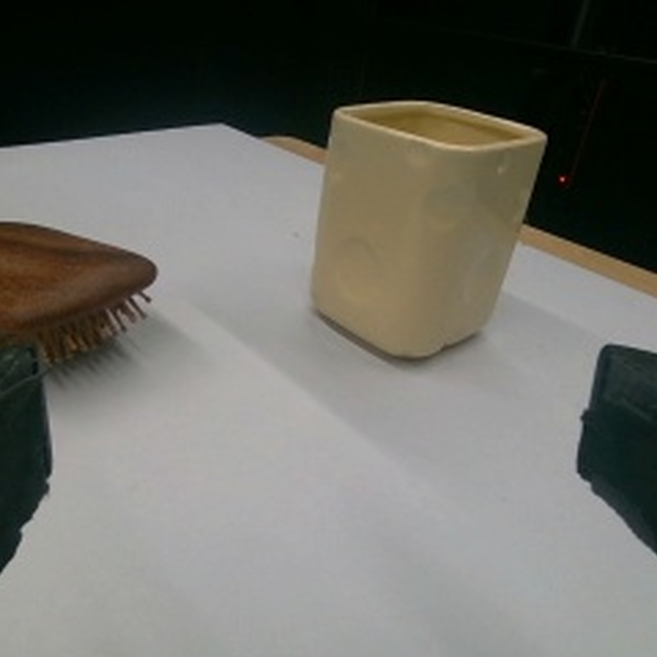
1. What's the depth to the brush at pixel (17, 283) (inches)? A rough figure will do. Use a full sentence.
Looking through the camera, the brush at pixel (17, 283) is about 10 in away.
2. Width of the cup at pixel (431, 171) greater than 2 in?
Yep.
